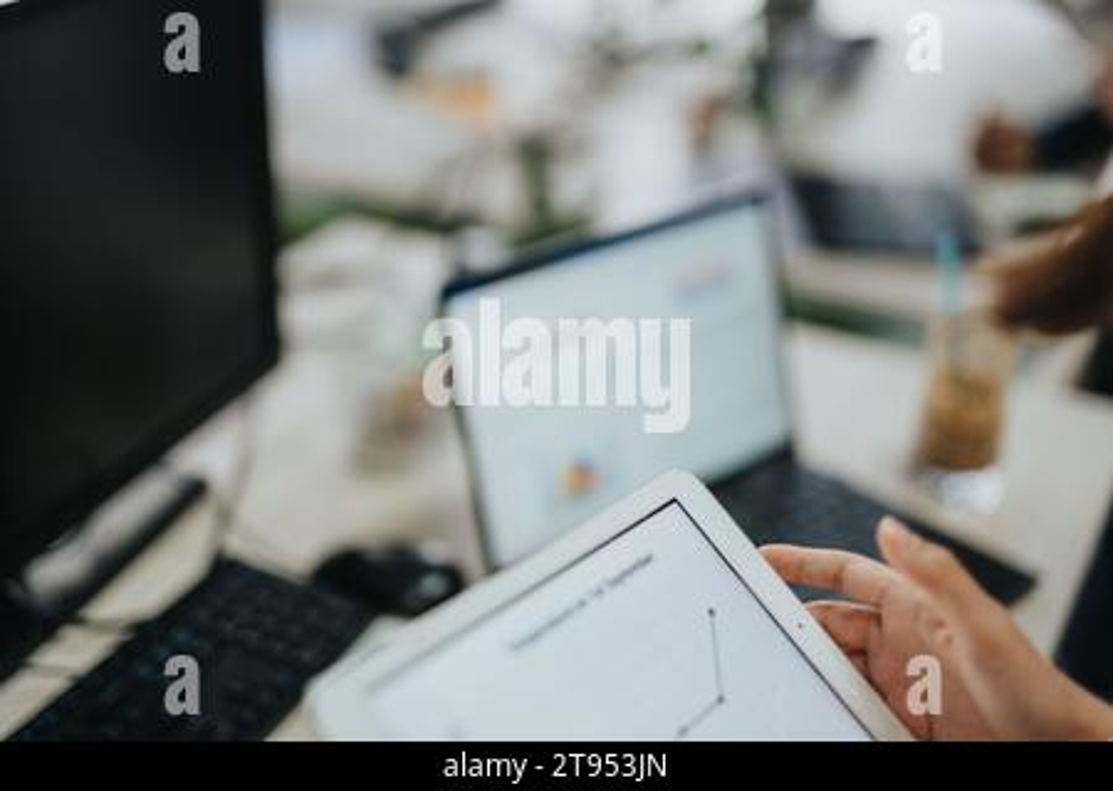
Edge to edge, the laptop at <720, 396> spans 250 millimetres.
In camera coordinates, the white tablet at <617, 646> has a depth of 638 millimetres.
The actual length of the glass with drink at <965, 411> is close to 120 millimetres.
The laptop at <720, 396> lies at roughly 948 millimetres from the camera.
